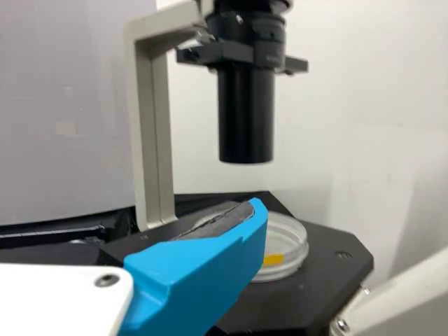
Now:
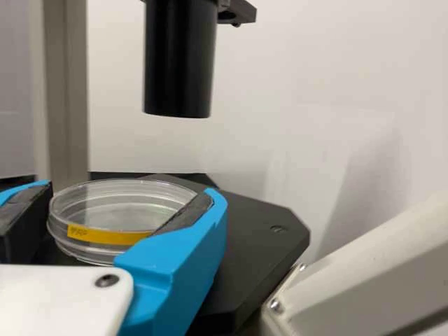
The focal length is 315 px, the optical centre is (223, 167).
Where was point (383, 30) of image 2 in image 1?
[432, 82]
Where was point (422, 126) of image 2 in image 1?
out of view
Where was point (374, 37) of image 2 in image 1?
[424, 89]
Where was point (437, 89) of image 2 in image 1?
out of view
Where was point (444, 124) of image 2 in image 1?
out of view
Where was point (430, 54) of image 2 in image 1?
out of view
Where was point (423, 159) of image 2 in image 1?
out of view
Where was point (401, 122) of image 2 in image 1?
out of view
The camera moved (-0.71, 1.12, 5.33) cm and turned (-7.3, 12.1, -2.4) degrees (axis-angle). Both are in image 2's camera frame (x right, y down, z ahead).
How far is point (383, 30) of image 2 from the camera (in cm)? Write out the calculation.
Match in image 1: (432, 82)
Lens distortion: small
Corrected for the turn = (432, 82) rotated by (7.3, -12.1, 2.4) degrees = (357, 56)
Disparity in x = 357 - 383 = -26 px
Pixels from centre = 357 - 223 = 134 px
Depth = (focal length · move right - pixels from centre · move ahead) / disparity = (315 · (-0.71) - 134 · 5.33) / (-26) = (-223.65 - 714.22) / (-26) = -937.87 / (-26) = 36.1 cm
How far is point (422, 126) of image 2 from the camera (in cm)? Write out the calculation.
Match in image 1: out of view, so can't triangulate
Estimated depth ≈ 31.8 cm
